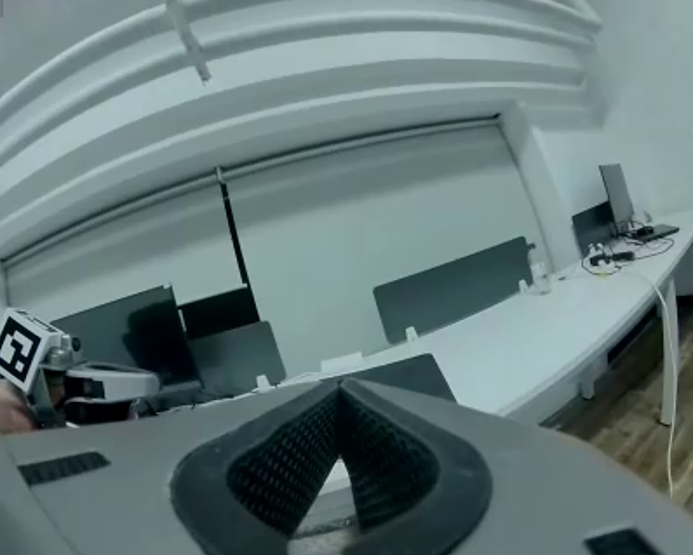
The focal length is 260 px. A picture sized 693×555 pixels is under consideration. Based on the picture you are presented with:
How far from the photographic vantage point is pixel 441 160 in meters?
1.390

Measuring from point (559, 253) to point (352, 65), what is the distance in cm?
158.3

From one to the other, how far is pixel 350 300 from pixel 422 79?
1267mm

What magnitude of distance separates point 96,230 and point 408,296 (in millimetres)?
1685

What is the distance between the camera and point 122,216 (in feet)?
3.774

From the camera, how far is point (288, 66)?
974mm

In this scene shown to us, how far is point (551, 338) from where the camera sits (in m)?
0.610

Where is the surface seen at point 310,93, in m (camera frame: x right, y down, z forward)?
(-0.175, -0.906, 1.104)

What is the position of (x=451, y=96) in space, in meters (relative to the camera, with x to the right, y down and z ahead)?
(0.589, -0.987, 1.196)

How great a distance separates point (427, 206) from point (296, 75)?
0.934 meters

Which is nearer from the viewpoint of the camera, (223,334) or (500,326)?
(500,326)

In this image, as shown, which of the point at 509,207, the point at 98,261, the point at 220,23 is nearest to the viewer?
the point at 220,23

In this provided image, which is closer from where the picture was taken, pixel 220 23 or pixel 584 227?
pixel 220 23

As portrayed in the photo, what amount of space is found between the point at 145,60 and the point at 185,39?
0.688 ft

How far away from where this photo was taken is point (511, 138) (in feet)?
4.667

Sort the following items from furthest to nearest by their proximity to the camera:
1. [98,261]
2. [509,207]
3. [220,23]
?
[509,207]
[98,261]
[220,23]

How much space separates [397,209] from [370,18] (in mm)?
904

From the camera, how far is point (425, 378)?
688 millimetres

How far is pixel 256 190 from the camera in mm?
1249

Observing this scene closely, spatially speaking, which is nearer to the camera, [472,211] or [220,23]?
[220,23]

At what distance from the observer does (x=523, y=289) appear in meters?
1.107

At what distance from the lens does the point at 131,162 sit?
3.175 feet

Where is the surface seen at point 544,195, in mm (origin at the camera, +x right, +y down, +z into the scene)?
(1221, -480, 1349)
